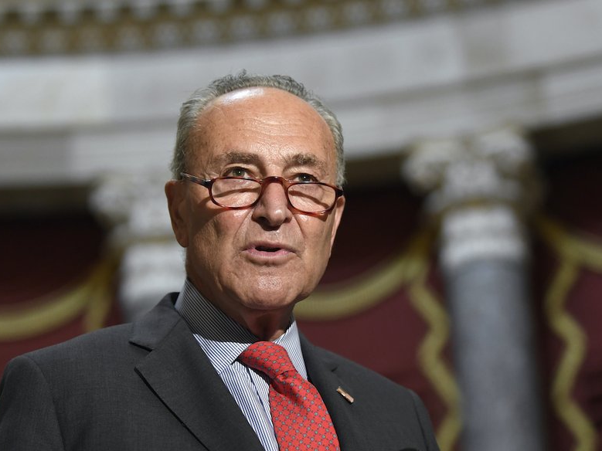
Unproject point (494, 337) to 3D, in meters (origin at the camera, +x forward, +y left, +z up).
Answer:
(12.18, -1.14, -0.66)

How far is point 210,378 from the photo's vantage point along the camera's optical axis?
3167 millimetres

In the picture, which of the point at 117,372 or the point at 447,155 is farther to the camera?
the point at 447,155

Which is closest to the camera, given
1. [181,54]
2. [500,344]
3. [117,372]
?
[117,372]

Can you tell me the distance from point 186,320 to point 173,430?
1.44 feet

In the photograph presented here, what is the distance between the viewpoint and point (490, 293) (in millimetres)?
12387

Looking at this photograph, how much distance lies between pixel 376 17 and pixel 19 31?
2563 mm

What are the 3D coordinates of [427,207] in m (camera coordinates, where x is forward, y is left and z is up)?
(13.36, -0.82, 0.12)

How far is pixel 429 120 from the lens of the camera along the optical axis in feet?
43.6

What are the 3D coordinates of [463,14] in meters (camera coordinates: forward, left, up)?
(13.71, -1.08, 1.40)

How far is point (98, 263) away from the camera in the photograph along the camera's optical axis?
585 inches

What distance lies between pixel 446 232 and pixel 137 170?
2227 millimetres

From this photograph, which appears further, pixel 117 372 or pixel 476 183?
pixel 476 183

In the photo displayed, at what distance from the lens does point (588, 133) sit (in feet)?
42.7

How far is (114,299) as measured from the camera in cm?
1468

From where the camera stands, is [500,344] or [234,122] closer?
[234,122]

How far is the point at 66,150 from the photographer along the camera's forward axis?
553 inches

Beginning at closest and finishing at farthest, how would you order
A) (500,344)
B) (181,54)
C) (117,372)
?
1. (117,372)
2. (500,344)
3. (181,54)

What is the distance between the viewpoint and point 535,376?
40.3 ft

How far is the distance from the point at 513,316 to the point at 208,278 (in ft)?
29.8

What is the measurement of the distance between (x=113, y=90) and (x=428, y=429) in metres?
10.7

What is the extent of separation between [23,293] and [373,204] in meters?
2.58

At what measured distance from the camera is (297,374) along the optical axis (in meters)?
3.32
